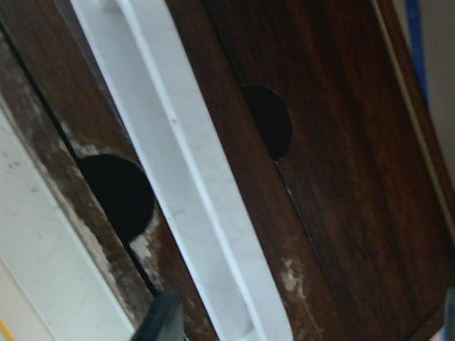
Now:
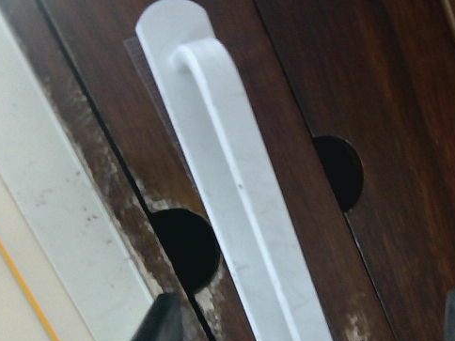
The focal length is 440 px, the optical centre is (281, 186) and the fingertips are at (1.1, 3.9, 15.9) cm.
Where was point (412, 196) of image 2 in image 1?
[337, 146]
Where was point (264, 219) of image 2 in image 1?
[199, 154]
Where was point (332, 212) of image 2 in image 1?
[263, 160]
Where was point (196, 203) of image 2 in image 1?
[127, 148]
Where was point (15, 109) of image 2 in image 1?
out of view
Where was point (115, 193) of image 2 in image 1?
[39, 136]
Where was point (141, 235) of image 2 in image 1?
[69, 180]
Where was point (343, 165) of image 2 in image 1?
[272, 115]
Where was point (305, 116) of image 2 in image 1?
[233, 65]
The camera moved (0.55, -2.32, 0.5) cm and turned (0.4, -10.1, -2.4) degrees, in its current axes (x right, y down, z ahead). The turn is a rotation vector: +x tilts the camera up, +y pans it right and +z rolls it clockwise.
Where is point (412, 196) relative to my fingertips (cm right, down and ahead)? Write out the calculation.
In image 1: (337, 146)
Lens distortion: small
With the camera's turn undone = (337, 146) rotated by (-0.4, 10.1, 2.4) degrees = (420, 152)
Shift in y = 152 - 196 = -44 px
Pixels from centre = 152 - 186 = -34 px
Depth = (focal length * move down - pixels from centre * move ahead) / shift = (440 * (-2.32) - (-34) * 0.5) / (-44) = (-1020.8 - (-17)) / (-44) = -1003.8 / (-44) = 22.8 cm
Right of the camera = (x - centre x) * depth / focal length = (412 - 281) * 22.8 / 440 = 6.8 cm
Down from the camera = (y - centre y) * depth / focal length = (196 - 186) * 22.8 / 440 = 0.5 cm
From the fingertips = (right, down, depth) - fingertips = (6.8, 0.5, 22.8) - (1.1, 3.9, 15.9) = (5.7, -3.4, 6.9) cm
Would closing now pinch that exact spot? no
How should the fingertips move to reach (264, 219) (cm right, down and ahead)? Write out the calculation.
In image 1: (199, 154)
Lens distortion: small
With the camera's turn undone = (199, 154) rotated by (-0.4, 10.1, 2.4) degrees = (279, 156)
Shift in y = 156 - 219 = -63 px
Pixels from centre = 156 - 186 = -30 px
Depth = (focal length * move down - pixels from centre * move ahead) / shift = (440 * (-2.32) - (-30) * 0.5) / (-63) = (-1020.8 - (-15)) / (-63) = -1005.8 / (-63) = 16.0 cm
Right of the camera = (x - centre x) * depth / focal length = (264 - 281) * 16.0 / 440 = -0.6 cm
Down from the camera = (y - centre y) * depth / focal length = (219 - 186) * 16.0 / 440 = 1.2 cm
From the fingertips = (right, down, depth) - fingertips = (-0.6, 1.2, 16.0) - (1.1, 3.9, 15.9) = (-1.7, -2.7, 0.1) cm
Would closing now pinch that exact spot? no
